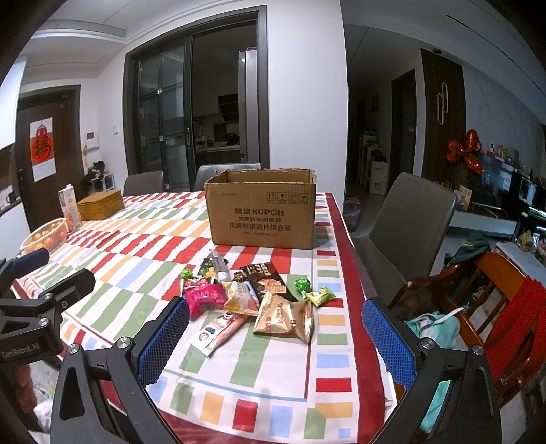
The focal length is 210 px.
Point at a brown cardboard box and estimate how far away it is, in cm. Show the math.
Position in the image: (255, 207)
Endpoints: (207, 209), (314, 209)
Size in pixels = 314 - 207 = 107 px
Actual size ~ 22.7 cm
Distance = focal length * actual size / size in pixels = 210 * 22.7 / 107 = 44.6 cm
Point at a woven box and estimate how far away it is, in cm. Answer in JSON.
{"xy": [103, 204], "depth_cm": 67.3}
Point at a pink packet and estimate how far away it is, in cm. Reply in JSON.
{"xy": [205, 298], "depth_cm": 29.2}
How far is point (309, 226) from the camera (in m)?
0.43
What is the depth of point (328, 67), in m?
1.15
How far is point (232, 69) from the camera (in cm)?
287.7
